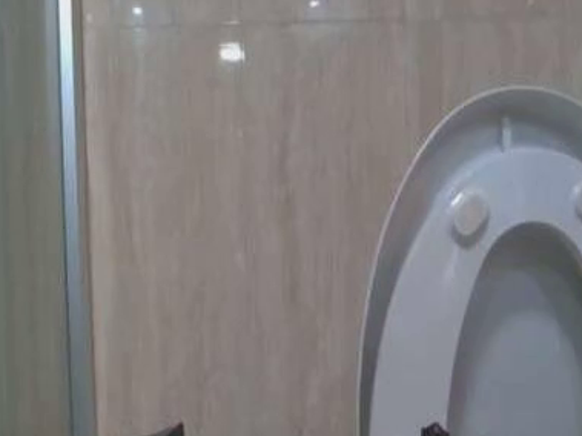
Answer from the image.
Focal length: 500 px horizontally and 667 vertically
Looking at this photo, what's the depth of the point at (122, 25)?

97.5cm.

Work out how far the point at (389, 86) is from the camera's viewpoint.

95.1cm.

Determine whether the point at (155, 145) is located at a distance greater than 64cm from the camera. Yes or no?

Yes.

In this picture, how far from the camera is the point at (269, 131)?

93.7cm.

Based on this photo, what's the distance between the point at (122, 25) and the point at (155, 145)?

18.9cm.

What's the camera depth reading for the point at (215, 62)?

96.0cm.

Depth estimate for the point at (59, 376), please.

86.2cm.

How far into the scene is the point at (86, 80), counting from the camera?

94.4cm.

